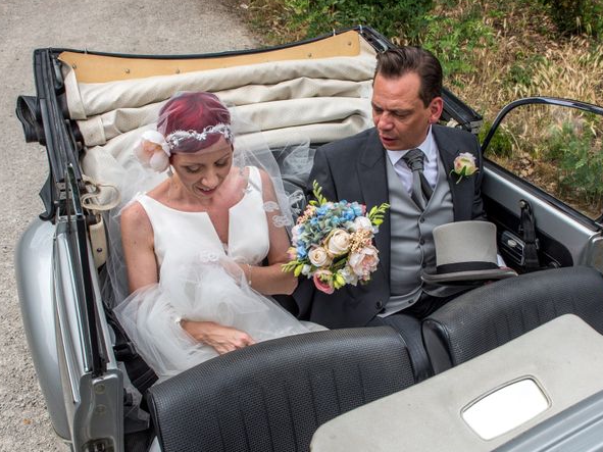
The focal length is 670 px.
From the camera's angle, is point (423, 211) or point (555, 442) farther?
point (423, 211)

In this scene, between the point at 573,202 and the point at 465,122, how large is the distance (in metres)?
0.62

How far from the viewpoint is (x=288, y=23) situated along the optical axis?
712 centimetres

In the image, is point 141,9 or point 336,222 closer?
point 336,222

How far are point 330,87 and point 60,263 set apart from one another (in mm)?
1849

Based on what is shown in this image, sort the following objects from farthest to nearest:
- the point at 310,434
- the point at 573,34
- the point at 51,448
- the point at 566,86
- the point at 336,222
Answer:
the point at 573,34 > the point at 566,86 > the point at 51,448 > the point at 336,222 > the point at 310,434

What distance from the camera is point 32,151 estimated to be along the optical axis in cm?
518

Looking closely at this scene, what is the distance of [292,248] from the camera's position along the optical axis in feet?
8.25

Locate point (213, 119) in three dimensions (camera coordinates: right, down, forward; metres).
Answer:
(-0.33, -0.40, 2.54)

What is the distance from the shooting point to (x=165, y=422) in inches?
68.7

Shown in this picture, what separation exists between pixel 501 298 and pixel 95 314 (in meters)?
1.25

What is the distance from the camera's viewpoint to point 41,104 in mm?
2793

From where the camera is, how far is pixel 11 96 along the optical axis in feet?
19.3

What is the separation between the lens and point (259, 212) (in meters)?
2.74

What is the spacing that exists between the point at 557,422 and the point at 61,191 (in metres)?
1.78

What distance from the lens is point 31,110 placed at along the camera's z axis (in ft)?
9.40

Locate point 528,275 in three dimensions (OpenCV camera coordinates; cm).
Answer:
(77, 17, 229)

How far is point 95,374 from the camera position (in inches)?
68.5

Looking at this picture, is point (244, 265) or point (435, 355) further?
point (244, 265)

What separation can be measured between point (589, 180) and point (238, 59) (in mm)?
1937

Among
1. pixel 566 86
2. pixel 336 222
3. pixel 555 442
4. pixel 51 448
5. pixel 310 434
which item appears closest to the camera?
pixel 555 442

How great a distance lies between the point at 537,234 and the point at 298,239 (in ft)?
3.32

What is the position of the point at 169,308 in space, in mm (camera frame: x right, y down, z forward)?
(-487, 306, 2483)
